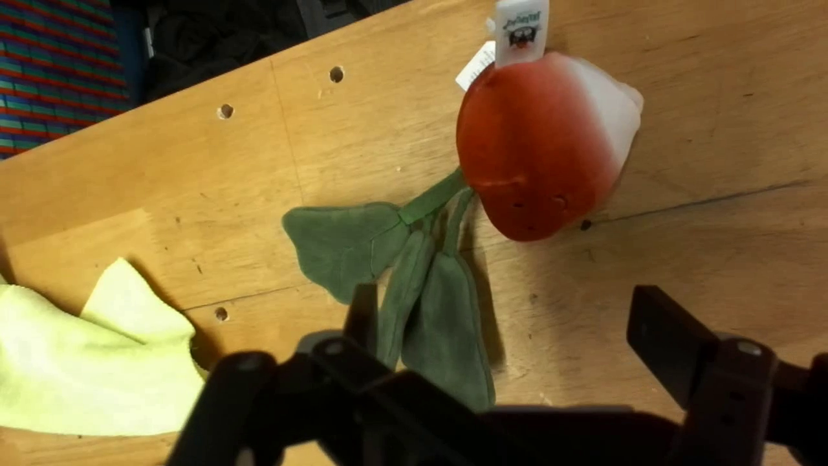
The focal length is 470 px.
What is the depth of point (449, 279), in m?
0.23
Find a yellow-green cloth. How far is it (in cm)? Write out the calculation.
Position in the image: (98, 369)
Endpoints: (102, 273), (102, 435)
Size in pixels = 435 - 273 = 162 px
Actual size ≈ 11.3 cm
Distance from the camera = focal length × actual size / size in pixels = 470 × 11.3 / 162 = 32.8 cm
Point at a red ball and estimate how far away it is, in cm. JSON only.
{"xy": [543, 149], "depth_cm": 17.9}
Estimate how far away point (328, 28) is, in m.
1.23
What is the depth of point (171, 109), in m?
0.32
